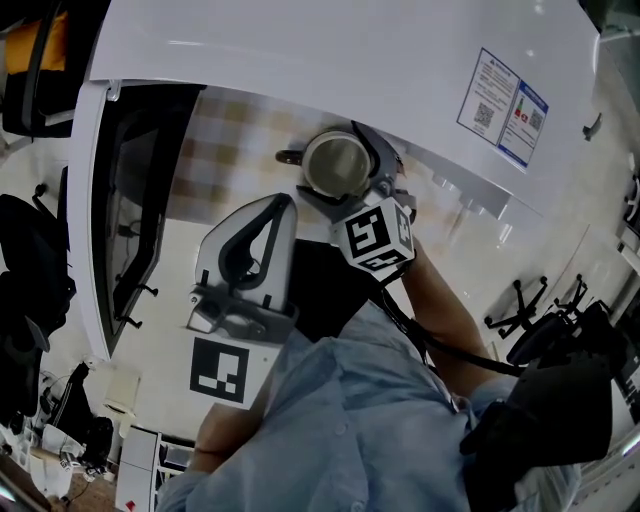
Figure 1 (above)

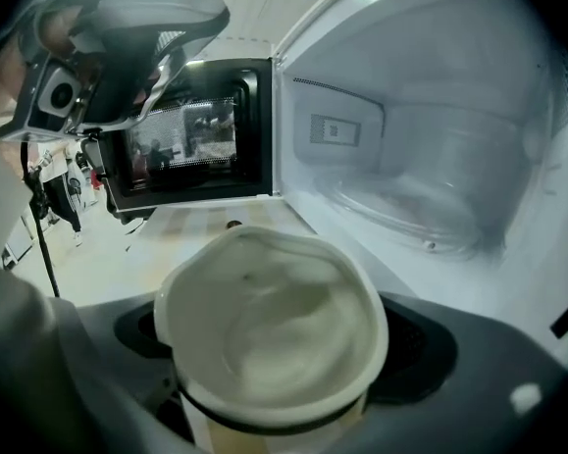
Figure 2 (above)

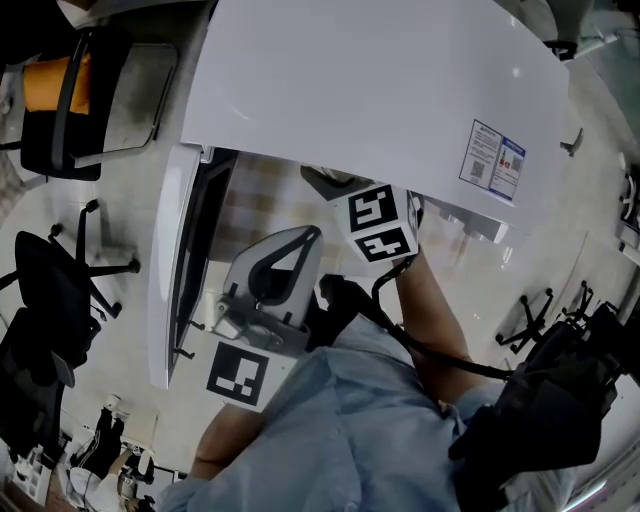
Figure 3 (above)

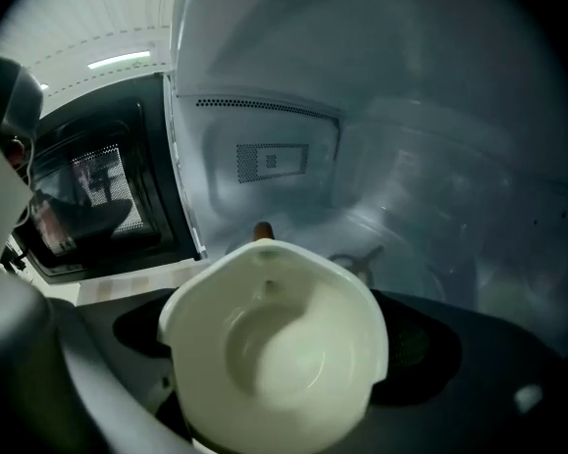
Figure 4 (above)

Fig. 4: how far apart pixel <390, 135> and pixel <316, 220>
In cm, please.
18.0 cm
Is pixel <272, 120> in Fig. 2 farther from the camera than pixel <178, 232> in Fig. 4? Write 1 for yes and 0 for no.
1
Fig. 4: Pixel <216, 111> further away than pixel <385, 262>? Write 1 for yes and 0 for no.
0
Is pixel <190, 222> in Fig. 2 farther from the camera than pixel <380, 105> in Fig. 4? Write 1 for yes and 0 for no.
1
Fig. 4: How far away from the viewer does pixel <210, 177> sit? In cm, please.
15.7 cm
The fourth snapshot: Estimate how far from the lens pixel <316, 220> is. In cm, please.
24.3 cm
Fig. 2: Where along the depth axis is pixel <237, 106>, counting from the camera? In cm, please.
18.7 cm
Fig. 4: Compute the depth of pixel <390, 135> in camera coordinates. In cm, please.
17.6 cm
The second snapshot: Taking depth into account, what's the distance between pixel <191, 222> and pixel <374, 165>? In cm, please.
40.0 cm
